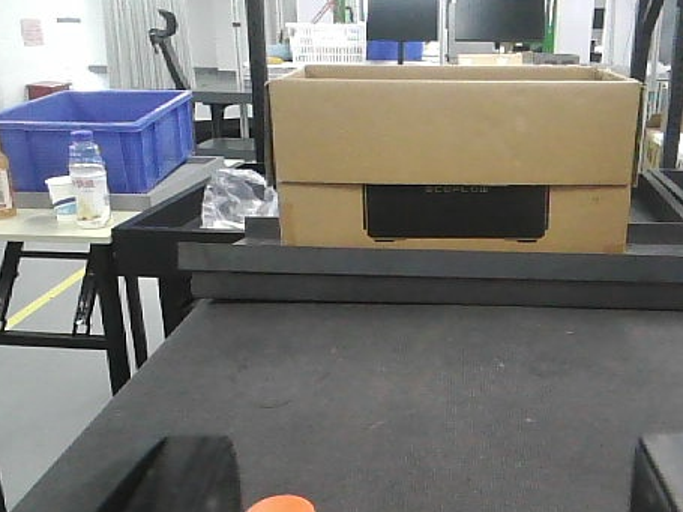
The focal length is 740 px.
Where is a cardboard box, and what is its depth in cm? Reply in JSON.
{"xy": [382, 146], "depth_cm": 94.3}
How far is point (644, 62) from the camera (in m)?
1.845
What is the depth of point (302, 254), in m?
0.972
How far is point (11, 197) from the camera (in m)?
1.532
